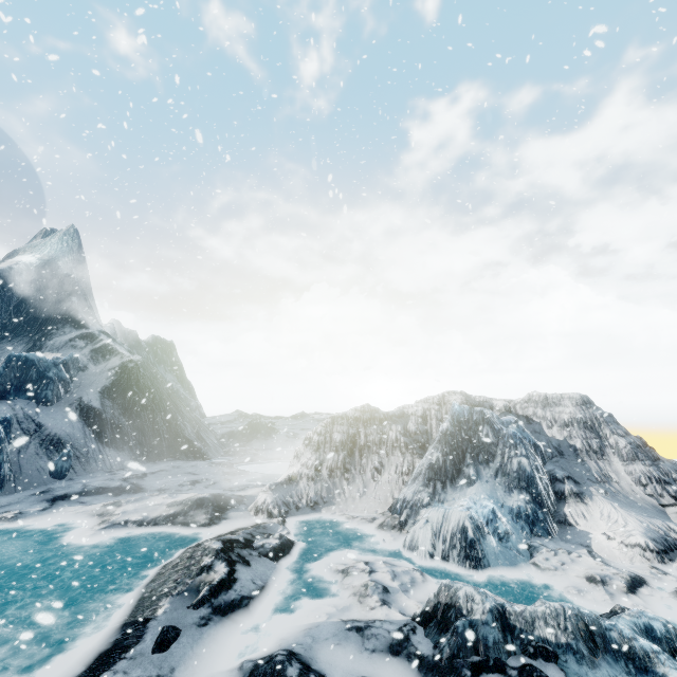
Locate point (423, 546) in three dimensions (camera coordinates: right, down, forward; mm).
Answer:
(3031, 7398, 12047)

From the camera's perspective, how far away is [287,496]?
691 inches

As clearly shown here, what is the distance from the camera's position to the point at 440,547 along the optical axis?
11.8 m

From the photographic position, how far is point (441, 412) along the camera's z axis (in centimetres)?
2270

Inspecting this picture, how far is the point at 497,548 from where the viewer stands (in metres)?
11.7

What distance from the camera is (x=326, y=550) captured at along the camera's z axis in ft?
42.9

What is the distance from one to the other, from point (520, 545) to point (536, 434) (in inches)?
334

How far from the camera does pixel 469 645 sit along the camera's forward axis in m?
6.66

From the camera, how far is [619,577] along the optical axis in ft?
32.3

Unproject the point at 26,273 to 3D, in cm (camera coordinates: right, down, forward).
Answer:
(-4248, -887, 4616)

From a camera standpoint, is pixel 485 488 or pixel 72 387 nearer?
pixel 485 488

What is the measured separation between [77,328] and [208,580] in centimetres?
4363

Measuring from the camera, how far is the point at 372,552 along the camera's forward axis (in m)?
12.6

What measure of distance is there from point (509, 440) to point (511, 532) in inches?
212

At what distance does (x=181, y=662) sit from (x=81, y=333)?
1703 inches

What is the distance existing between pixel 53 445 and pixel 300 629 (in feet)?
89.8

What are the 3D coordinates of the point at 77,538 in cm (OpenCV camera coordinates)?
(-1101, 847, 1430)

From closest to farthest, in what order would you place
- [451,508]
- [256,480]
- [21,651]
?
1. [21,651]
2. [451,508]
3. [256,480]

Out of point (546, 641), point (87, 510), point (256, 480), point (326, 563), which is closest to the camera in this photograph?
point (546, 641)

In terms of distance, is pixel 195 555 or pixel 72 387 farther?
pixel 72 387

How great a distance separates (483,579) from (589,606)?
8.80ft

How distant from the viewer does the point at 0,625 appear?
8961mm
